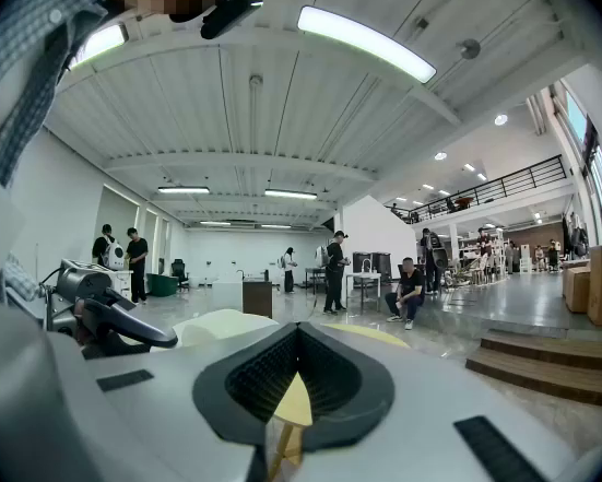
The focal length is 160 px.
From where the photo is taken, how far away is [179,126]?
1.704 meters

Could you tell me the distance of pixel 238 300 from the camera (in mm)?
3642

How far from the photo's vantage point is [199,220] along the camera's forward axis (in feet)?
15.480

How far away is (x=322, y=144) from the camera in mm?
2394

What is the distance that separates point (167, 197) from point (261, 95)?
3.942m

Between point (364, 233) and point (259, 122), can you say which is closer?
point (259, 122)

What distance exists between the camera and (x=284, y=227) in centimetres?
538.2

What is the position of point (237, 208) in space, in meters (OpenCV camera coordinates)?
(-1.944, -1.015, 4.851)

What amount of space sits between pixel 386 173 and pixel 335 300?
2.671 metres

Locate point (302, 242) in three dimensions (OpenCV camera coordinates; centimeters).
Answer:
(3.7, 3.4, 550.0)

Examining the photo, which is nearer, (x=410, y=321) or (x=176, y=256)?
(x=410, y=321)

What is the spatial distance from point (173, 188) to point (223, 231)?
7.472 ft

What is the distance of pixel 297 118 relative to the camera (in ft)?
6.106

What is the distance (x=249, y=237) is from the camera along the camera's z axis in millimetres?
5148

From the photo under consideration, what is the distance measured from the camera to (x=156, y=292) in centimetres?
373.6

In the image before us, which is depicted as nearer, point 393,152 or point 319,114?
point 319,114

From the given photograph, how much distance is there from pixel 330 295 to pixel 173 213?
528.7 cm
